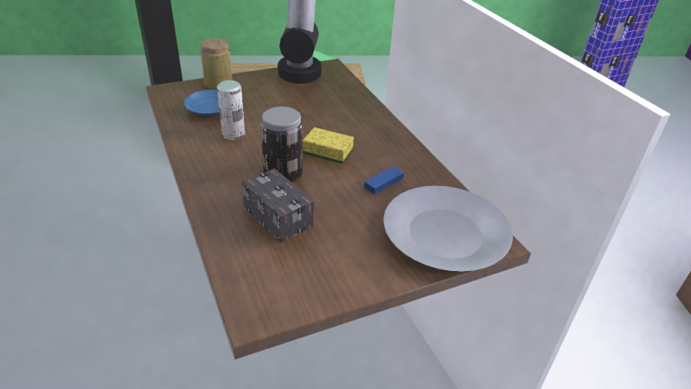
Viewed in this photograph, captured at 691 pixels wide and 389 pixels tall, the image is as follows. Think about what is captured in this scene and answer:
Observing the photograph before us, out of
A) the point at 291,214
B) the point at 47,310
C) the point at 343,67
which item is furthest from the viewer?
the point at 47,310

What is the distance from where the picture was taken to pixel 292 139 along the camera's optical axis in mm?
1093

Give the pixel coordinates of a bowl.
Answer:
(203, 103)

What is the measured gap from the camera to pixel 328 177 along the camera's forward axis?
1.187 m

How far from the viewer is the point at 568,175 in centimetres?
115.0

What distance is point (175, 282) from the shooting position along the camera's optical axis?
2152 millimetres

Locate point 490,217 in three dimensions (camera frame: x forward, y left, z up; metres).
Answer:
(1.080, -0.287, -0.045)

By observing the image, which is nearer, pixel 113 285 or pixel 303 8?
pixel 303 8

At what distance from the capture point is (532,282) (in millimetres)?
1341

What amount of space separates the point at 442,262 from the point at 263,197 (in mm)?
350

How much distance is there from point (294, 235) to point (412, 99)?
0.811 m

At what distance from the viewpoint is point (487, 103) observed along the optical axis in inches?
53.19

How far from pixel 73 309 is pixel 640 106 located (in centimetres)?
195.7

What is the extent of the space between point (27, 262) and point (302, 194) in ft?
5.579

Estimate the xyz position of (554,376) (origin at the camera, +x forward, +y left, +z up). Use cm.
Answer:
(189.2, -72.6, -63.2)

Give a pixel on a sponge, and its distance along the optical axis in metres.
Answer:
(328, 145), 1.219 metres

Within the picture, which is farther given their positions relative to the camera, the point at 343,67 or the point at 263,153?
the point at 343,67

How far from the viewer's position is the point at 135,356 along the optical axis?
1.878m

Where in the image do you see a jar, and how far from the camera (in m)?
(282, 141), 1.087 m

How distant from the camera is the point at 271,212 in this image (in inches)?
39.22
